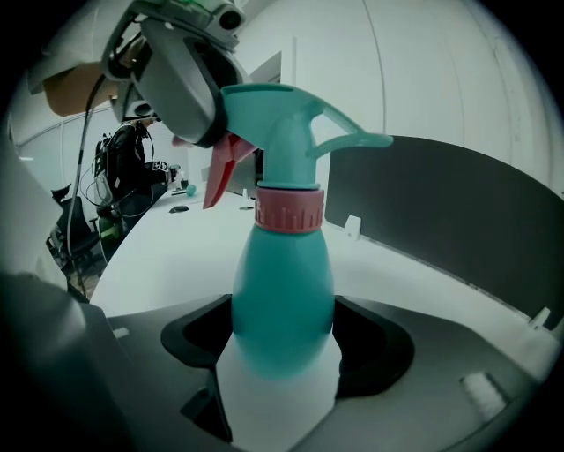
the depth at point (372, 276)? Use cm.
Around 19.4cm
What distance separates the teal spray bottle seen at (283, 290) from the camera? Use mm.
Around 68mm
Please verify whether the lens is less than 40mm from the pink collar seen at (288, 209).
No
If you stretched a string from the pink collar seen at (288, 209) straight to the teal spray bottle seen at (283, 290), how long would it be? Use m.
Around 0.044m
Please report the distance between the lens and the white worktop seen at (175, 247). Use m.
Around 0.267m
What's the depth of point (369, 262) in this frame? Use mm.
Around 229mm
